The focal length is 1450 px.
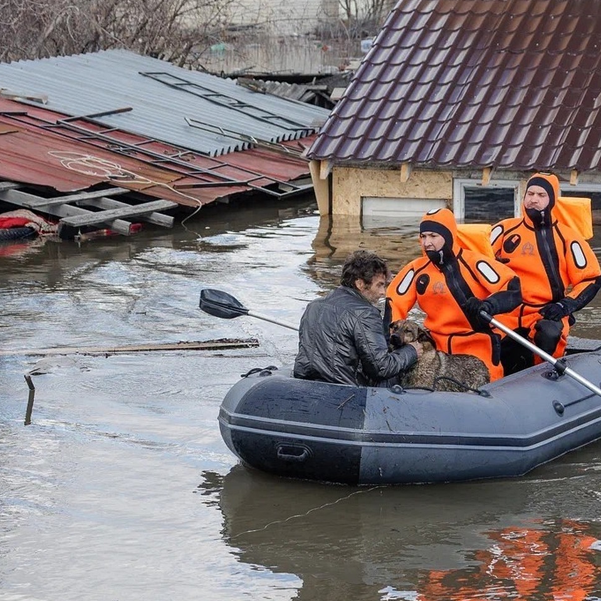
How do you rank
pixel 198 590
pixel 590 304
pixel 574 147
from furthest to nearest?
pixel 574 147, pixel 590 304, pixel 198 590

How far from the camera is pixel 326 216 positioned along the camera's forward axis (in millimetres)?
18777

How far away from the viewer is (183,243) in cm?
1744

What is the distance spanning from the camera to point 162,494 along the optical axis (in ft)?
28.1

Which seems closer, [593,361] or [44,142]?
[593,361]

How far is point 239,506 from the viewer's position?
27.7 ft

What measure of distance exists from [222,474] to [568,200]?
3.34 m

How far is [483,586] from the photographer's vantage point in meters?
7.18

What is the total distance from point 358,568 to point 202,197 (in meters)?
11.6

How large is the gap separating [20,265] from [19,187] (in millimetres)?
2014

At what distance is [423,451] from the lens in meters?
8.52

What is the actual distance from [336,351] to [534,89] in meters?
10.2

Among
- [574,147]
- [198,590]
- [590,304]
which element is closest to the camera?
[198,590]

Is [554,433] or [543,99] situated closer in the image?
[554,433]

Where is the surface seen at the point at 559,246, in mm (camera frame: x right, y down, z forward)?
(1800, -374, 10047)

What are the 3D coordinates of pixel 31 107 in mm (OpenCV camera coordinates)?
(-3800, -2723, 20486)

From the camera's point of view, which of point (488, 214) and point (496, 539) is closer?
point (496, 539)

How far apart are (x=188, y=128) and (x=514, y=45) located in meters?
5.46

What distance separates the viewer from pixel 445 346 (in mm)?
9389

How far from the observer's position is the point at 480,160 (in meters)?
17.4

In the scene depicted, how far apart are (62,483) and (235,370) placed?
114 inches

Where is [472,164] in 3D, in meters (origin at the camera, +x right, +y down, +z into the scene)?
(2.06, -1.63, 17.37)

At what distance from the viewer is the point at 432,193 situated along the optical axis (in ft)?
59.7
